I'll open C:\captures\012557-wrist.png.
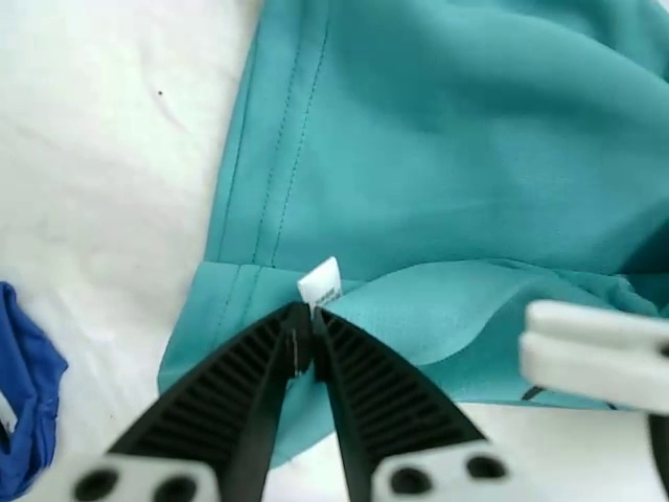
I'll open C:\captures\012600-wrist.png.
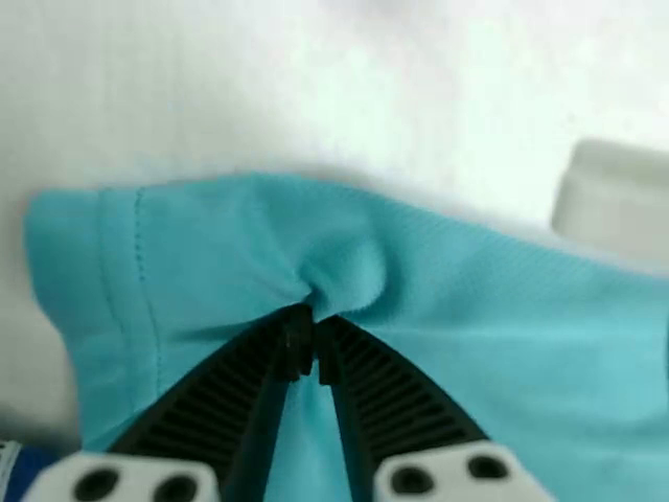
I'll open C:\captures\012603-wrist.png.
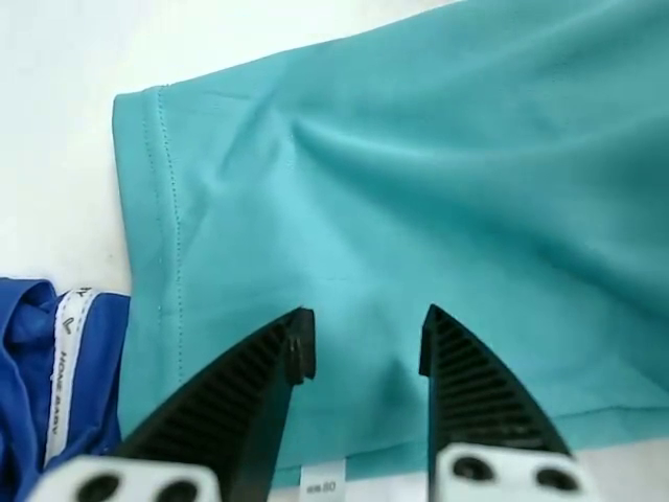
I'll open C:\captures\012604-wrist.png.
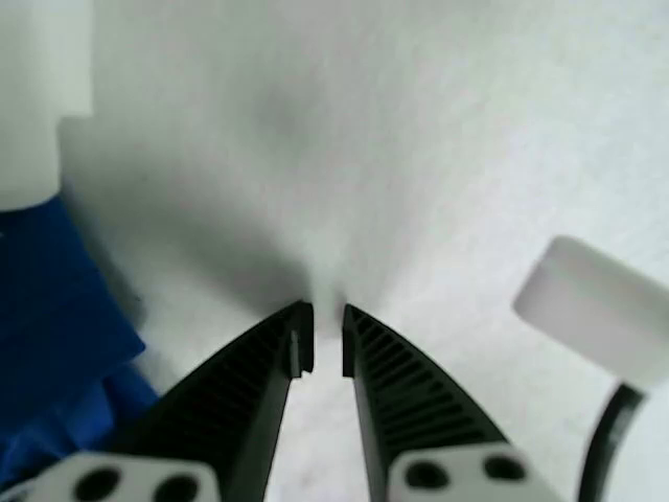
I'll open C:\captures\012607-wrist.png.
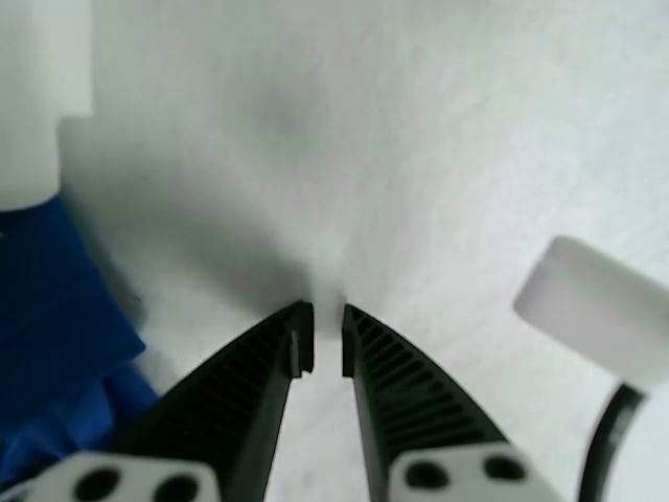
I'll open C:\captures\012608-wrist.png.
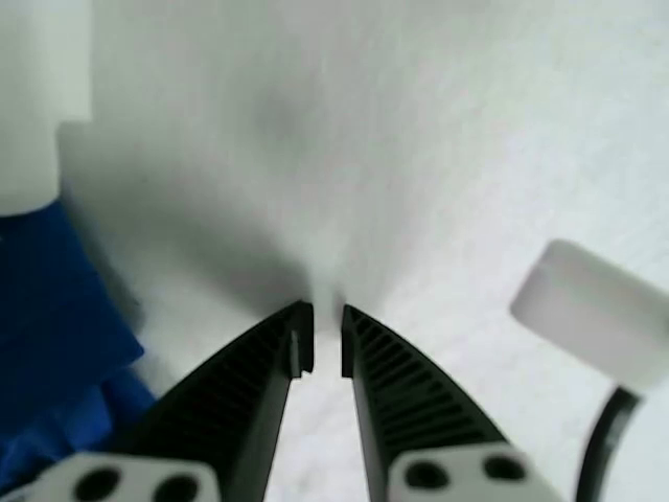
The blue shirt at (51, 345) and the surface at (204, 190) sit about 52 mm from each other.
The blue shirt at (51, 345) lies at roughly 114 mm from the camera.
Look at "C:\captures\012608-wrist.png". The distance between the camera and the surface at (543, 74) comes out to 115 mm.
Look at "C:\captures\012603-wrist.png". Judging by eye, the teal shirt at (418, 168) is 166 mm from the camera.
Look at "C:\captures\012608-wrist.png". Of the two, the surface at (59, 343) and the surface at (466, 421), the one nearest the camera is the surface at (466, 421).
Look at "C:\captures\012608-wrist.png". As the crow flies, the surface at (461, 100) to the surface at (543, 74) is 20 mm.
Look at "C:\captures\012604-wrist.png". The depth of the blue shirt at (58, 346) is 115 mm.
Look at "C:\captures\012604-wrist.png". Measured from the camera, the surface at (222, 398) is 94 mm away.
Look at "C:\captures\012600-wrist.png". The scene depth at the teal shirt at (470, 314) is 142 mm.
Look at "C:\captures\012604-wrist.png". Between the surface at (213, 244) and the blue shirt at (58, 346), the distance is 44 mm.
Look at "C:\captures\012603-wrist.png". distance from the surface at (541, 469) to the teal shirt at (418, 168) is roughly 113 mm
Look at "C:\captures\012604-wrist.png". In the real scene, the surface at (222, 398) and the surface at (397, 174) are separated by 69 mm, point to point.
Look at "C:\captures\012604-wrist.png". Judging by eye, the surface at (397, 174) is 123 mm from the camera.
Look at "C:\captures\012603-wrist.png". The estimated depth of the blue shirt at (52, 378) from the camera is 168 mm.
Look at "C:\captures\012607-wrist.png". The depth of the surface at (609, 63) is 118 mm.
